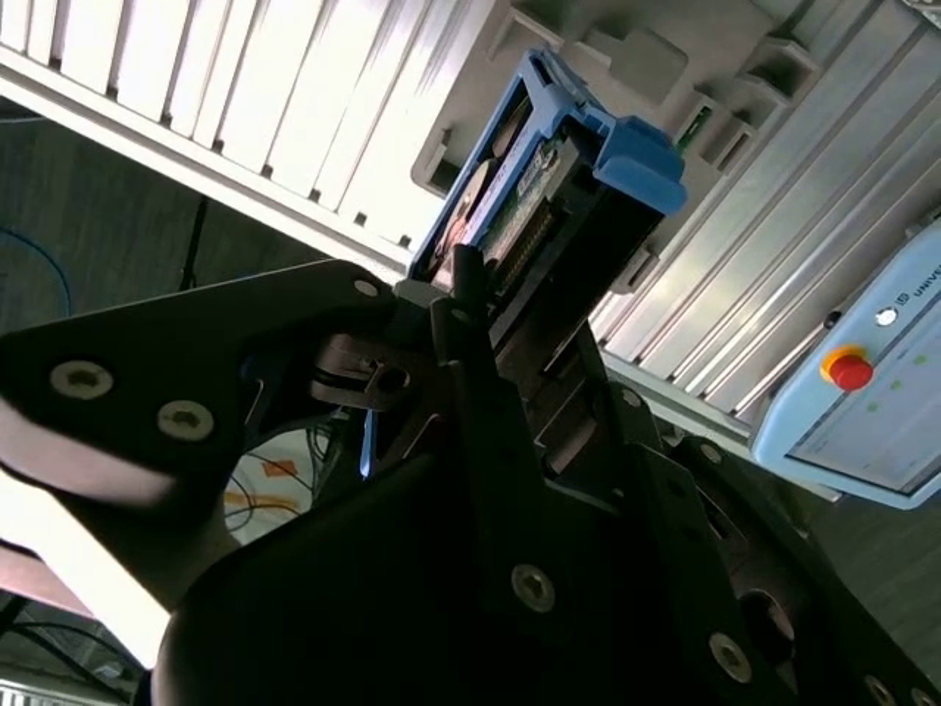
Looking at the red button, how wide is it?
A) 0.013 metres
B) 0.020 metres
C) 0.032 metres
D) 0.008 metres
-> C
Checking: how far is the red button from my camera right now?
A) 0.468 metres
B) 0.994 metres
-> A
